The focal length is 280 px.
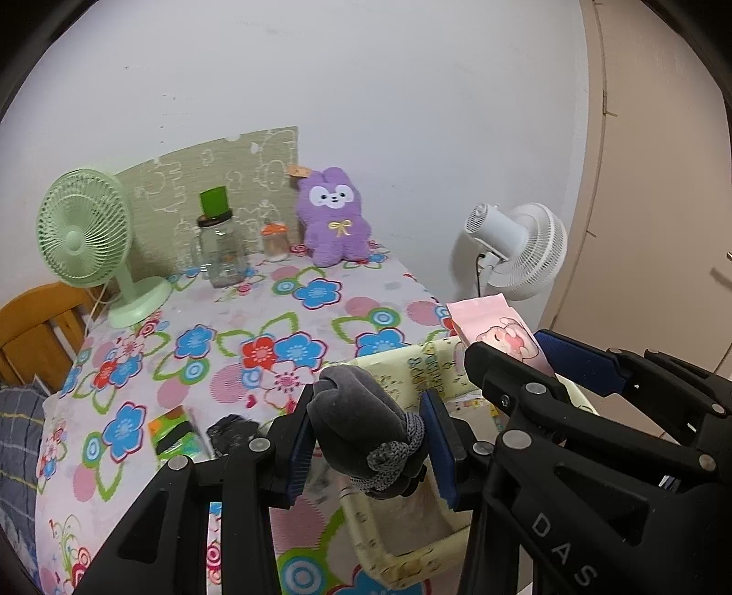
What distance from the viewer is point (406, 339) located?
1.243 ft

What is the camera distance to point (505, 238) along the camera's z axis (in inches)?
24.82

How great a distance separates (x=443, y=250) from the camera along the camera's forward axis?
2.685 feet

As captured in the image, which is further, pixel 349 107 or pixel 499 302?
pixel 349 107

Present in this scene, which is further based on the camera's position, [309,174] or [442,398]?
[309,174]

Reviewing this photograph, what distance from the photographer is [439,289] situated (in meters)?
0.907

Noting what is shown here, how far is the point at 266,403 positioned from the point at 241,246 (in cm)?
33.6

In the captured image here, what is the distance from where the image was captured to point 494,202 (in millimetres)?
772

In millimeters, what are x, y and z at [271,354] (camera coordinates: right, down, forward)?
(-129, 46, 355)

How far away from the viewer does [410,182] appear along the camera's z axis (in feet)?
2.150

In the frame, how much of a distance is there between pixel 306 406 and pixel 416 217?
2.334 ft

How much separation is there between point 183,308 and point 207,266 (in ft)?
0.299

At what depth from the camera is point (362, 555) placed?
0.107 metres

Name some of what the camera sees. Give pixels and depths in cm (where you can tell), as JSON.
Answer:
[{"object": "floral tablecloth", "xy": [256, 321], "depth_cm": 41.1}, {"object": "purple plush bunny", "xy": [334, 215], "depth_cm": 51.9}, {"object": "small orange-capped bottle", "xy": [276, 240], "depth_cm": 54.3}, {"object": "pale yellow fabric basket", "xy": [412, 554], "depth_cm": 11.0}, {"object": "green packet", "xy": [176, 435], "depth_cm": 22.5}, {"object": "green desk fan", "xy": [87, 238]}]

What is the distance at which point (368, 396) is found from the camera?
100 millimetres

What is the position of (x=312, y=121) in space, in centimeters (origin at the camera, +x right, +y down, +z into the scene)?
(-12.2, -42.8, 49.0)

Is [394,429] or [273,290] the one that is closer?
[394,429]

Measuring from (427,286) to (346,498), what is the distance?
0.798m
